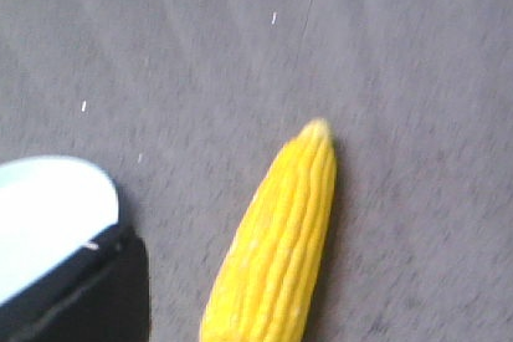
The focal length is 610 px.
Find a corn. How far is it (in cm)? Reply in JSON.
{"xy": [258, 301], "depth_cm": 30.3}
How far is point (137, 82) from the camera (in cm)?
57.4
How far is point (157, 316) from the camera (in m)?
0.363
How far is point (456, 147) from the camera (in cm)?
42.8
